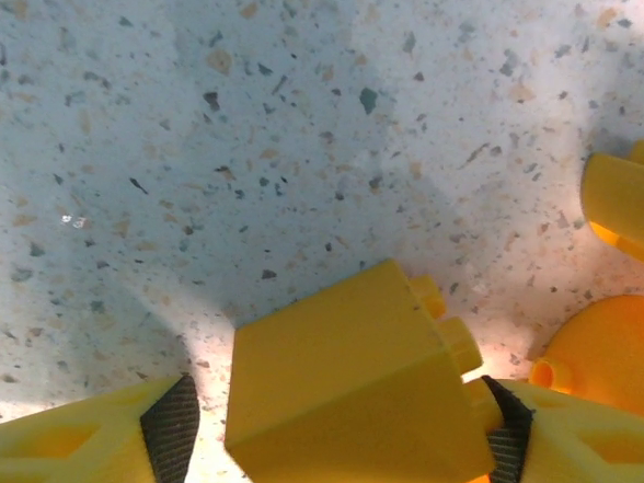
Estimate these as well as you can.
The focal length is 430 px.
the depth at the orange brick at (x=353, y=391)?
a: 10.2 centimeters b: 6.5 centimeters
b

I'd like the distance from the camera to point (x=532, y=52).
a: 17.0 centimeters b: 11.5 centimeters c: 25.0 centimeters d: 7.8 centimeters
d

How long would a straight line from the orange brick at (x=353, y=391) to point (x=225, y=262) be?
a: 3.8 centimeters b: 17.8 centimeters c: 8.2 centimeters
a

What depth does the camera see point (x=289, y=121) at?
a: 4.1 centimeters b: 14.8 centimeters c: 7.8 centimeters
c

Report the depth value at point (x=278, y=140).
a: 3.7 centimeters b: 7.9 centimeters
b

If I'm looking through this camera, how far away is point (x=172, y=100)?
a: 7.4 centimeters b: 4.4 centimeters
a

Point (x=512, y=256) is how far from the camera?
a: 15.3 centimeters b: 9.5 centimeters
b

